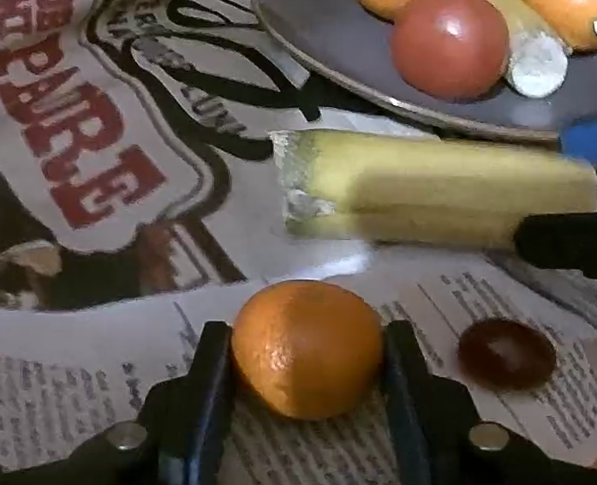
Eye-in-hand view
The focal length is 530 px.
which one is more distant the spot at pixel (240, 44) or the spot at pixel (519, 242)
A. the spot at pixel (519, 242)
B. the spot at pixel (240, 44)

B. the spot at pixel (240, 44)

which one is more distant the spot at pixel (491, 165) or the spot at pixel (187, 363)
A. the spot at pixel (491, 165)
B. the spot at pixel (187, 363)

A. the spot at pixel (491, 165)

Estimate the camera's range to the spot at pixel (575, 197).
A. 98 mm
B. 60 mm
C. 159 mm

C. 159 mm

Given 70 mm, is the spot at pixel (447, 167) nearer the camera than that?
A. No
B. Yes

A. No

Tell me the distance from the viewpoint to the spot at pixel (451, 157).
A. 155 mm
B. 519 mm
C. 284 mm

A. 155 mm

